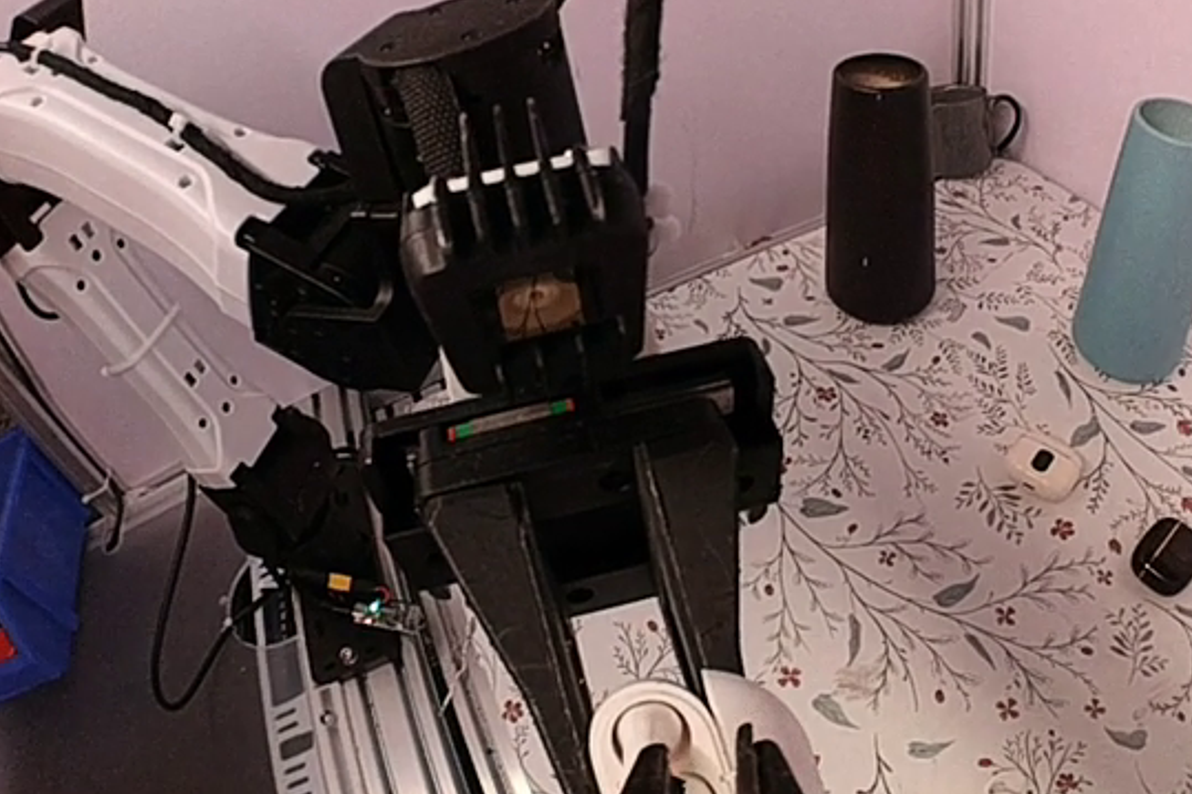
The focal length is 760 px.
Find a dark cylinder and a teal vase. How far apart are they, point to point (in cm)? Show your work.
Dark cylinder: at (879, 129), depth ~ 50.5 cm
Teal vase: at (1144, 279), depth ~ 47.5 cm
Difference across the image ~ 22.0 cm
Depth difference = 50.5 - 47.5 = 3.0 cm
Distance = sqrt(difference across the image**2 + depth difference**2) = sqrt(22.0**2 + 3.0**2) = 22.2 cm
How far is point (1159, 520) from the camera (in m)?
0.431
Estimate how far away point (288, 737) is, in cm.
42.5
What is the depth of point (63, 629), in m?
0.477
